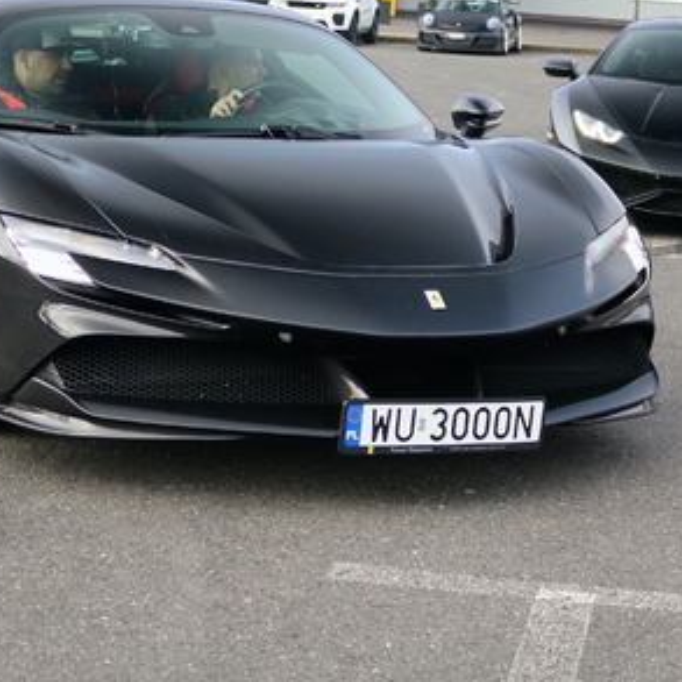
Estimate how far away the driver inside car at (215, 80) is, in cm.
552.7
